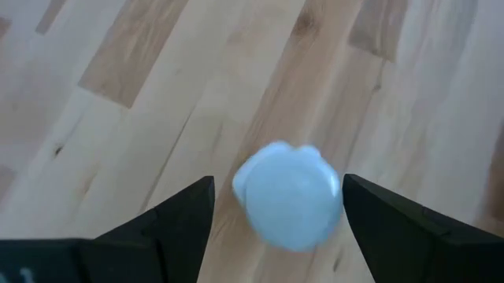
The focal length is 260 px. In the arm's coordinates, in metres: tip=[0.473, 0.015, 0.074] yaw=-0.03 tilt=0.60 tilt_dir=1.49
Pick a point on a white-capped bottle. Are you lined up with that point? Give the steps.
White-capped bottle: pixel (287, 196)
Spot straight below the gripper: (280, 187)
Offset right in the picture ≈ 0.002 m
Offset up in the picture ≈ -0.004 m
Picture right, in the arm's axes = (cos(yaw), sin(yaw)) = (cos(-0.03), sin(-0.03)) = (1.000, -0.030)
Picture up, in the arm's axes = (-sin(yaw), cos(yaw)) = (0.030, 1.000)
Move = offset right · picture right + offset up · picture up = 0.002 · (1.000, -0.030) + (-0.004) · (0.030, 1.000) = (0.002, -0.004) m
Target = tip + move = (0.473, 0.015) + (0.002, -0.004) = (0.475, 0.011) m
Distance to move = √(0.002² + (-0.004)²) = 0.004 m
Lined up (within 0.02 m)? 0.004 < 0.02, so yes
